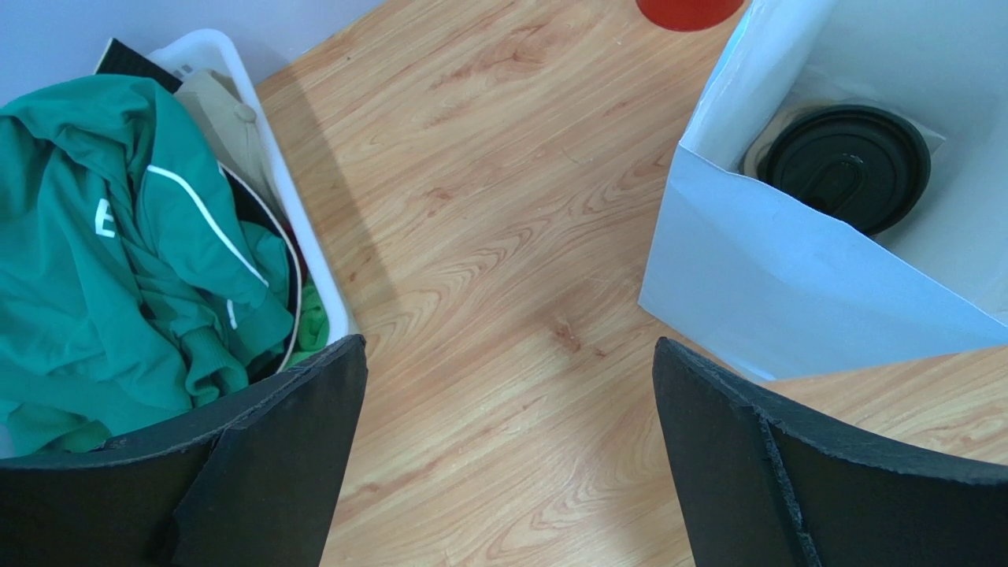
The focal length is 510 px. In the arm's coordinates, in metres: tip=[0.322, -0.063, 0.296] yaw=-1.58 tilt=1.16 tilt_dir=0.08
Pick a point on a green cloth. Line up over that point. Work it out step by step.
Green cloth: at (145, 282)
Spot straight below the gripper: (587, 405)
Gap right in the picture: about -0.285 m
Gap up in the picture: about 0.074 m
Picture right, in the arm's axes = (cos(yaw), sin(yaw)) = (cos(-1.58), sin(-1.58)) = (-0.009, -1.000)
Picture up, in the arm's axes = (-sin(yaw), cos(yaw)) = (1.000, -0.009)
Move = gap right * picture right + gap up * picture up = -0.285 * (-0.009, -1.000) + 0.074 * (1.000, -0.009) = (0.077, 0.284) m
Target = tip + move = (0.322, -0.063) + (0.077, 0.284) = (0.399, 0.221) m
Distance to move = sqrt(0.077^2 + 0.284^2) = 0.294 m
Lined up before moving (within 0.02 m)? 0.294 >= 0.02, so no
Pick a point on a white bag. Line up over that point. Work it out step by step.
White bag: at (806, 300)
Spot straight below the gripper: (587, 405)
Gap right in the picture: about 0.108 m
Gap up in the picture: about 0.031 m
Picture right, in the arm's axes = (cos(yaw), sin(yaw)) = (cos(-1.58), sin(-1.58)) = (-0.009, -1.000)
Picture up, in the arm's axes = (-sin(yaw), cos(yaw)) = (1.000, -0.009)
Move = gap right * picture right + gap up * picture up = 0.108 * (-0.009, -1.000) + 0.031 * (1.000, -0.009) = (0.030, -0.108) m
Target = tip + move = (0.322, -0.063) + (0.030, -0.108) = (0.352, -0.171) m
Distance to move = sqrt(0.030^2 + (-0.108)^2) = 0.112 m
Lined up before moving (within 0.02 m)? 0.112 >= 0.02, so no
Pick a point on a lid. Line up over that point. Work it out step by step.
Lid: at (848, 158)
Spot straight below the gripper: (587, 405)
Gap right in the picture: about 0.174 m
Gap up in the picture: about 0.140 m
Picture right, in the arm's axes = (cos(yaw), sin(yaw)) = (cos(-1.58), sin(-1.58)) = (-0.009, -1.000)
Picture up, in the arm's axes = (-sin(yaw), cos(yaw)) = (1.000, -0.009)
Move = gap right * picture right + gap up * picture up = 0.174 * (-0.009, -1.000) + 0.140 * (1.000, -0.009) = (0.138, -0.175) m
Target = tip + move = (0.322, -0.063) + (0.138, -0.175) = (0.460, -0.238) m
Distance to move = sqrt(0.138^2 + (-0.175)^2) = 0.223 m
Lined up before moving (within 0.02 m)? 0.223 >= 0.02, so no
